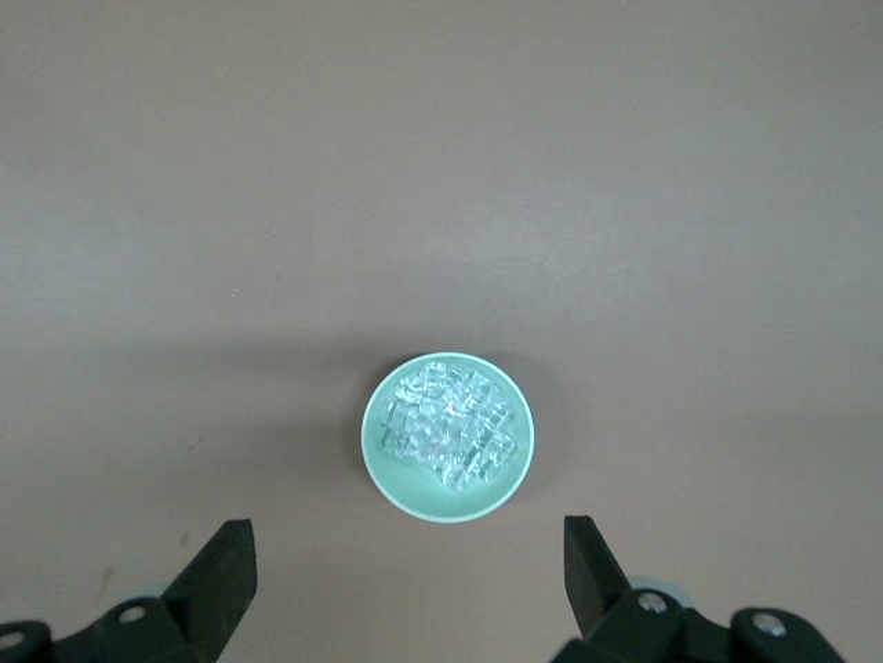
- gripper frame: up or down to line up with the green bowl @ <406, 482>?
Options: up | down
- down
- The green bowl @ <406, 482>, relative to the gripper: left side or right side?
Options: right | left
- left
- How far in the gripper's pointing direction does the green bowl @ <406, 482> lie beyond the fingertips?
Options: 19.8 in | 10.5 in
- 10.5 in
